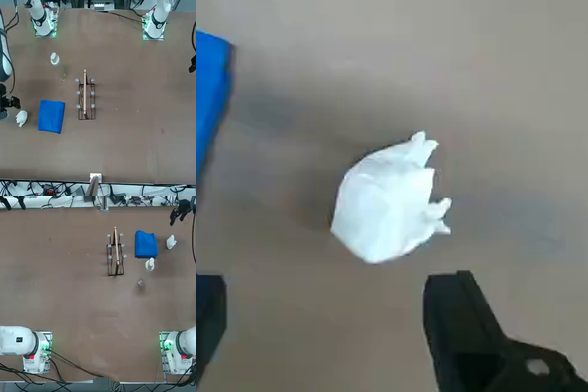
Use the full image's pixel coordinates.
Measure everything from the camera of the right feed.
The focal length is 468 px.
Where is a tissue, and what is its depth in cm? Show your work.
Pixel: (390, 203)
Opposite edges: (329, 230), (433, 183)
Size in the image = sqrt((433 - 329)^2 + (230 - 183)^2) = 114 px
Real size: about 8.2 cm
Depth = focal length * real size / size in the image = 468 * 8.2 / 114 = 33.7 cm
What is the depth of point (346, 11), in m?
0.334
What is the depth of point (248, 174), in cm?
35.0
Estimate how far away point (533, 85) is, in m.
0.350
